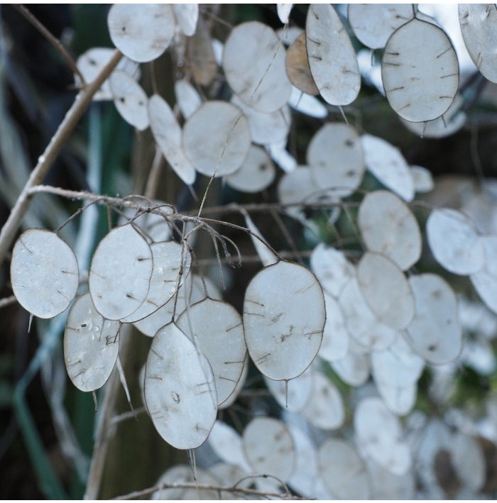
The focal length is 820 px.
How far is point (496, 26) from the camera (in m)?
0.33
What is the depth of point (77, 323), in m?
0.32
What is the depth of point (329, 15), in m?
0.33
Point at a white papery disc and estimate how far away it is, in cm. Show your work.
Location: (179, 389)
Edges: (168, 324), (191, 448)
Size in the image = √((191 - 168)² + (448 - 324)²) = 126 px
Actual size ≈ 4.4 cm
Depth = focal length · actual size / size in the image = 820 · 4.4 / 126 = 28.6 cm
